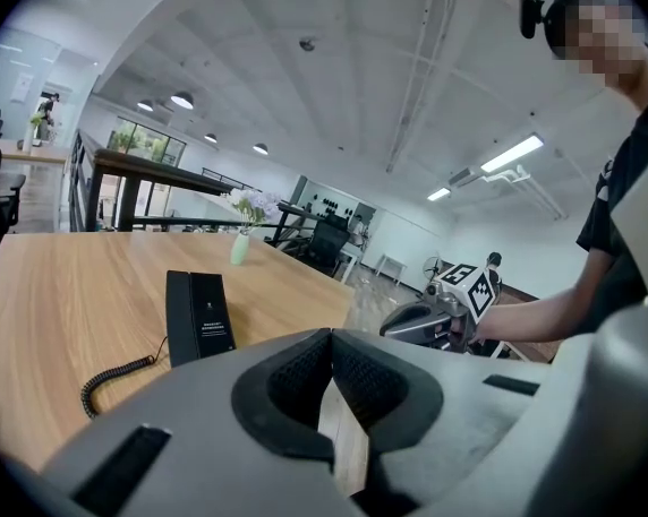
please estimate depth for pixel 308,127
4084 millimetres

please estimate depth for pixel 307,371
81 millimetres

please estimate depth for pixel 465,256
3688 millimetres

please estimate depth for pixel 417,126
2357 millimetres

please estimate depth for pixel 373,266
5352 millimetres

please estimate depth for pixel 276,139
5051 millimetres

